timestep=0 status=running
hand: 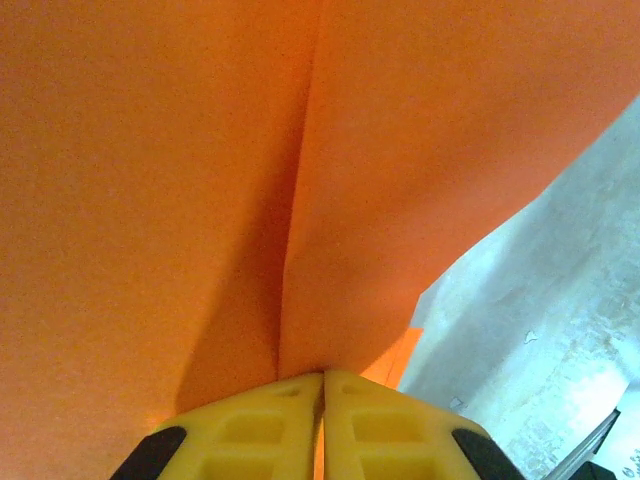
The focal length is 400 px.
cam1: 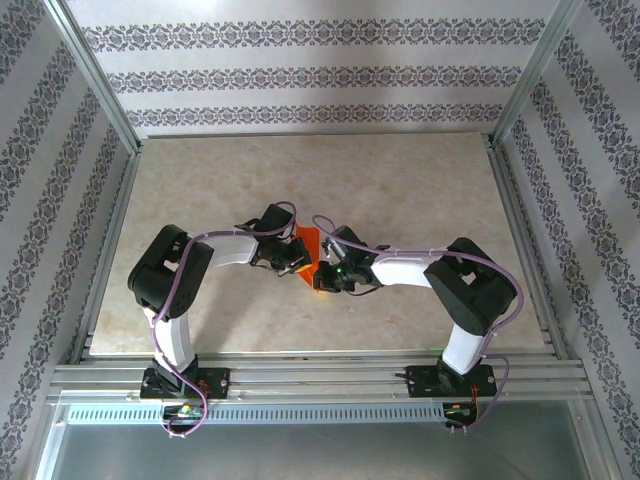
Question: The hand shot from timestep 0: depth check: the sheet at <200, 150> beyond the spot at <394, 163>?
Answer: No.

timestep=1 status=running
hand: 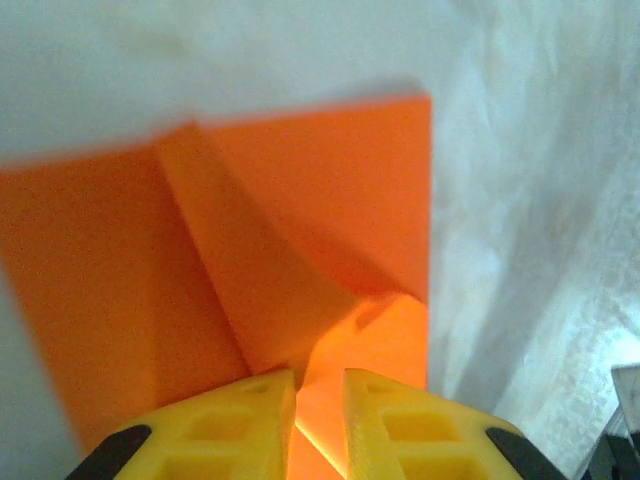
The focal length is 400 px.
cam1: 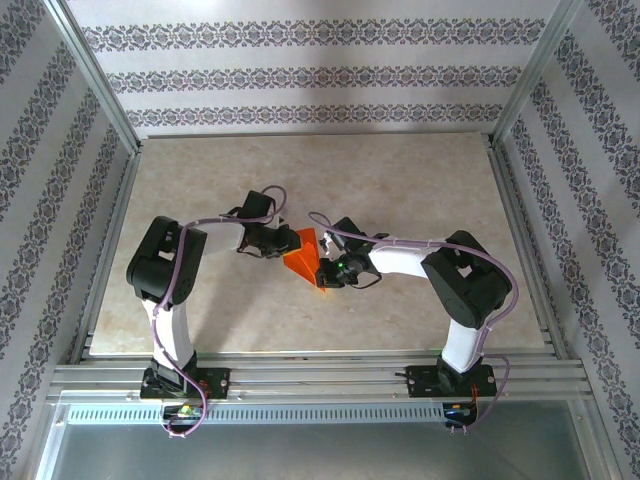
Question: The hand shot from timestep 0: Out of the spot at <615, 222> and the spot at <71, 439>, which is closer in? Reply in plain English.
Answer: Looks like the spot at <71, 439>.

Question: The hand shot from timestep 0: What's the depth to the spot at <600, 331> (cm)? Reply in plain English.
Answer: 26.3 centimeters from the camera.

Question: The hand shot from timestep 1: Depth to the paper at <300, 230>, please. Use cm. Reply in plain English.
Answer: I'd say 8.7 centimeters.

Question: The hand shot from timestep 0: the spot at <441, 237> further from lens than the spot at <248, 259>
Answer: Yes.

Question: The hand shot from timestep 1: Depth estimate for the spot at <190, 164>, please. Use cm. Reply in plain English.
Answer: The spot at <190, 164> sits about 6.8 centimeters away.

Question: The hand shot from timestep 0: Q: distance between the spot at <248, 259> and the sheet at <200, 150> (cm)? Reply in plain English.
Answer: Roughly 2.0 centimeters in a straight line.

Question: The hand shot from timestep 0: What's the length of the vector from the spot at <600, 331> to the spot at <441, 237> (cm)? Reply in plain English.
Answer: approx 24.2 centimeters

